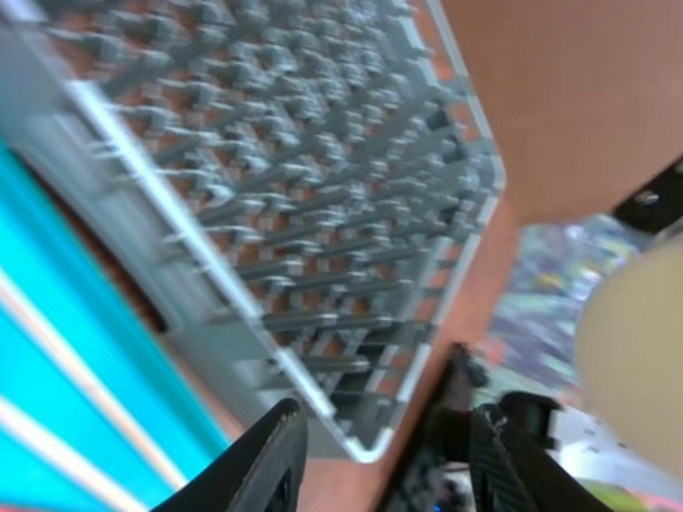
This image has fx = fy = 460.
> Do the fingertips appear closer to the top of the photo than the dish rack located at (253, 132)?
No.
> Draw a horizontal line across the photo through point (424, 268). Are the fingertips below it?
Yes.
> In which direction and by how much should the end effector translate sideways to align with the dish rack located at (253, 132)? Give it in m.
I'd say 0.126 m left.
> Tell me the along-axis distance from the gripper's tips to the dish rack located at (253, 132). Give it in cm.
36.2 cm in the pointing direction.
